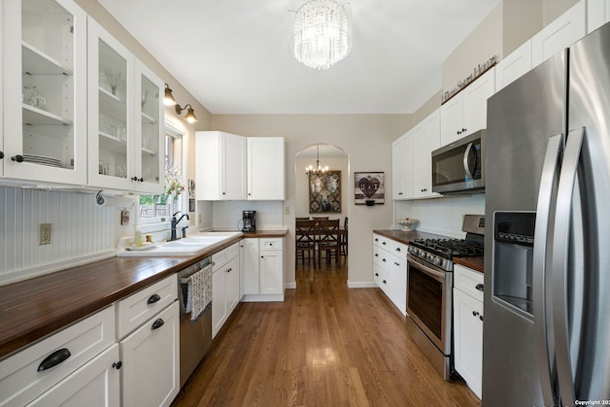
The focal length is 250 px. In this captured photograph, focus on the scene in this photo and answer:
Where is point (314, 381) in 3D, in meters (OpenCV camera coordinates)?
(0.07, 1.28, 1.79)

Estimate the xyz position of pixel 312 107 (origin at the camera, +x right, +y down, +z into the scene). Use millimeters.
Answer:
(107, -1403, 3639)

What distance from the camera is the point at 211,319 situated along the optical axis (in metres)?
2.11

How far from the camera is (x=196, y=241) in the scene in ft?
8.70

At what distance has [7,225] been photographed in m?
1.20

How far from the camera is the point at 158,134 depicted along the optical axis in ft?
6.51

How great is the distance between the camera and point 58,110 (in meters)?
1.17

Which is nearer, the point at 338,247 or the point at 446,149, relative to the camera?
the point at 446,149

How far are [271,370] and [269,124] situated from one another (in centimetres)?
318

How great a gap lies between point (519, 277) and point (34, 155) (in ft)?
6.81

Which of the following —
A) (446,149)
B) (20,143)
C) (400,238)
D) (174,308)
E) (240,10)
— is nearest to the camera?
(20,143)

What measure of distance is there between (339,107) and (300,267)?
10.4ft

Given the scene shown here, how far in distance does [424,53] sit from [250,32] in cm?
164

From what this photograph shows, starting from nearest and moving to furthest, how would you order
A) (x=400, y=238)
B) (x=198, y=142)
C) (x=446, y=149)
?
(x=446, y=149) < (x=400, y=238) < (x=198, y=142)

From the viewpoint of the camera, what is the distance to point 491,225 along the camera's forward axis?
1.08m

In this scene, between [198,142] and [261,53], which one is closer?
[261,53]

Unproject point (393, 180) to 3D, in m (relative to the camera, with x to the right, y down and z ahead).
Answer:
(1.36, -0.35, 3.80)

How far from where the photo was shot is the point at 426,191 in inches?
109

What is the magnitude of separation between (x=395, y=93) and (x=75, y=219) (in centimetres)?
345

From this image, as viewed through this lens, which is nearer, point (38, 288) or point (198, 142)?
point (38, 288)

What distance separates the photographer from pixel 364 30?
204cm

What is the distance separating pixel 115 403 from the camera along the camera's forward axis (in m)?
1.03

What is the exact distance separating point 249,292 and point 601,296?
3.15 m
